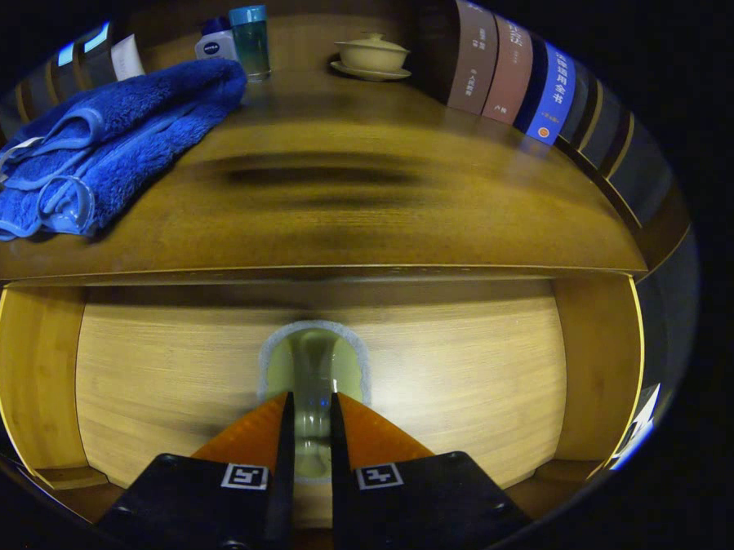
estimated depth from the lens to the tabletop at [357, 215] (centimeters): 8.4
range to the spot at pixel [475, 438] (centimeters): 16.2
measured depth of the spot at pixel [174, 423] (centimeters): 12.9
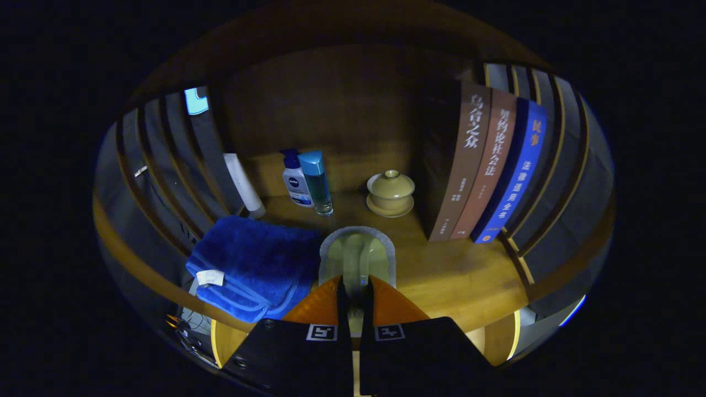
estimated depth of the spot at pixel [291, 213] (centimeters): 35.3
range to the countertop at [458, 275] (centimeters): 20.9
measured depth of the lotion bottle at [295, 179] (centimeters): 30.8
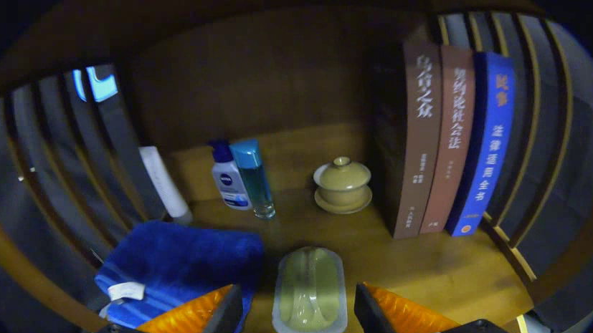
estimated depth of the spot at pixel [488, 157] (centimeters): 18.0
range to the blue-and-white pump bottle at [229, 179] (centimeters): 34.5
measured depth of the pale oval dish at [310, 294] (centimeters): 16.7
